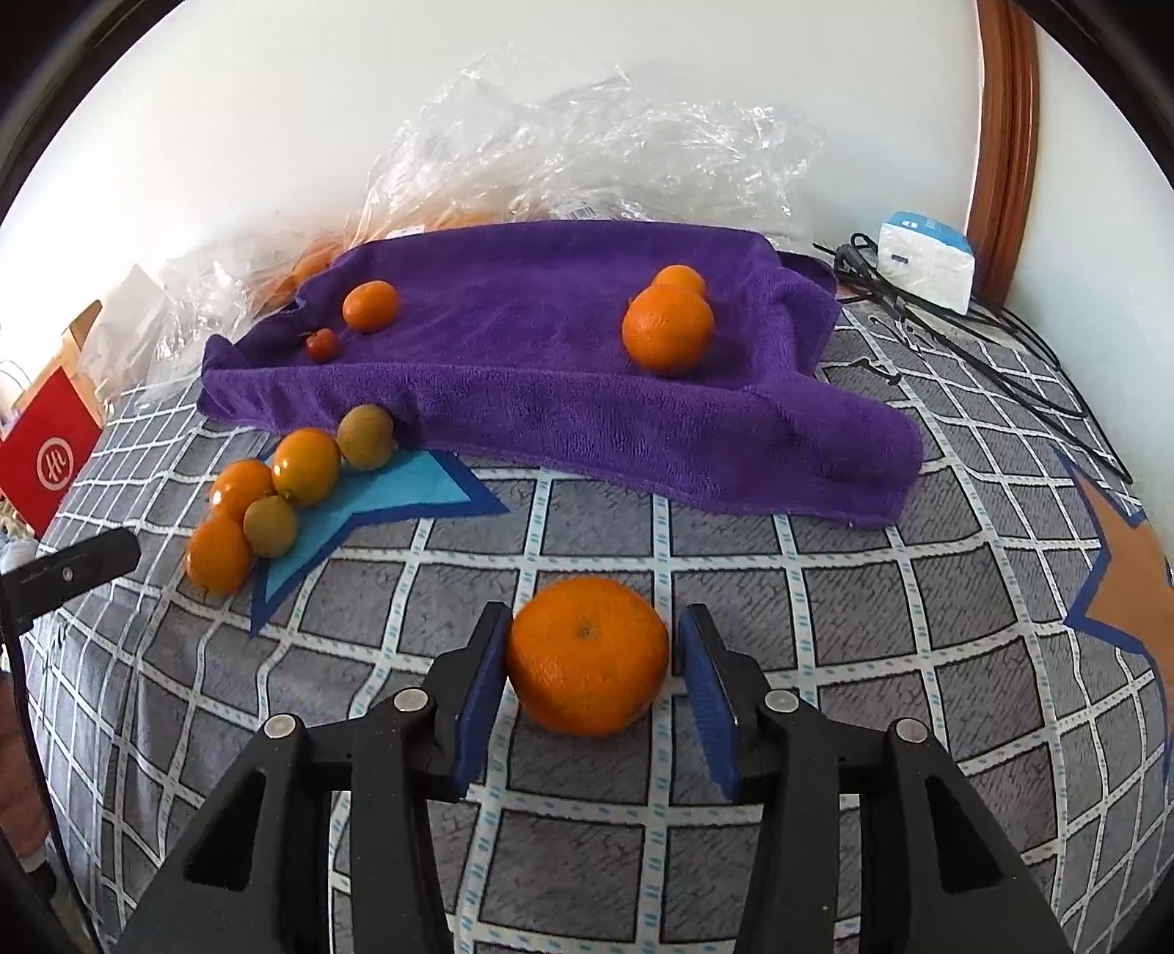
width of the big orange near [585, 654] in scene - 3.8 cm
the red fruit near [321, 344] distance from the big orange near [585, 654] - 25.3 cm
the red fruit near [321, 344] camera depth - 23.2 cm
